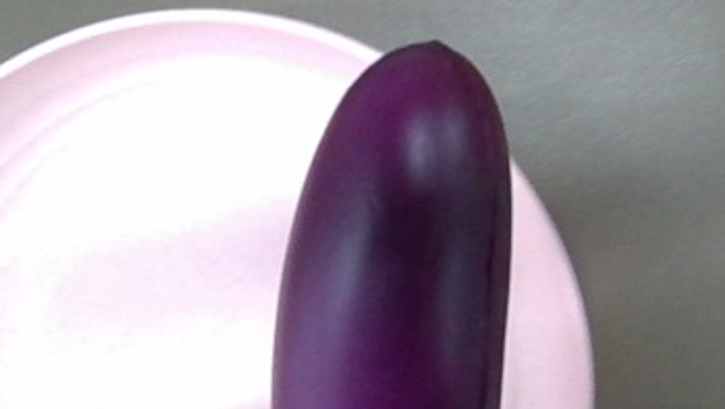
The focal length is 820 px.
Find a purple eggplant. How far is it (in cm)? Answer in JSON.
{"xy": [394, 290], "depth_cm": 12.3}
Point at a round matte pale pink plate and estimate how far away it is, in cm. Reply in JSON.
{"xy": [53, 307], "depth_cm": 22.4}
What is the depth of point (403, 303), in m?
0.123
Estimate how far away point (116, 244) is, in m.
0.223
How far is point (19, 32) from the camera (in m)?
0.227
